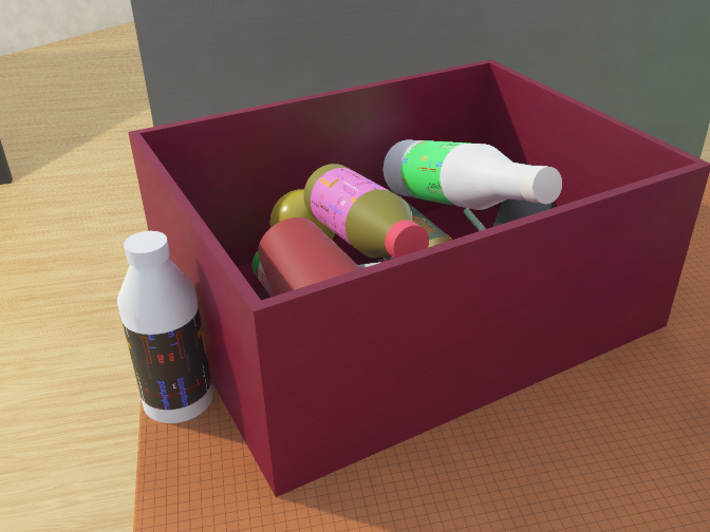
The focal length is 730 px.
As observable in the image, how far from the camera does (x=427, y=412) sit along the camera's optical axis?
0.573 meters

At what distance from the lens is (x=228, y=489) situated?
1.780 ft

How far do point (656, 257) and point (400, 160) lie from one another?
265mm

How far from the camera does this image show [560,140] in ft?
2.414

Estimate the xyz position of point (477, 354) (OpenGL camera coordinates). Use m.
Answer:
(0.095, -0.068, -0.566)

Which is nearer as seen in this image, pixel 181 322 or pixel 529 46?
pixel 181 322

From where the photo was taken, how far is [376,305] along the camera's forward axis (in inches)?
19.18

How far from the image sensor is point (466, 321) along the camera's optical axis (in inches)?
21.27

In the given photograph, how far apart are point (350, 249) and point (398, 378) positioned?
288 mm

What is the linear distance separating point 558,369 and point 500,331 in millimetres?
101

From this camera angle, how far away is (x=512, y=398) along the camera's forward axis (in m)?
0.613

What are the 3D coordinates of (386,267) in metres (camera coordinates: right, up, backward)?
(0.020, -0.001, -0.476)

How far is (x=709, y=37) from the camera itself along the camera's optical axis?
1.268 metres

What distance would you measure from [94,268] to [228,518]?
1915 millimetres

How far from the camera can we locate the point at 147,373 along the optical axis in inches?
22.47

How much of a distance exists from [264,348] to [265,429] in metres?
0.073

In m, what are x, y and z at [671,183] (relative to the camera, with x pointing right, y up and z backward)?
(0.253, 0.066, -0.578)

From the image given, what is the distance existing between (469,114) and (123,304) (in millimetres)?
457

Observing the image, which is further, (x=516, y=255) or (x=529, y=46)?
(x=529, y=46)

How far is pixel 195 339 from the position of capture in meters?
0.573
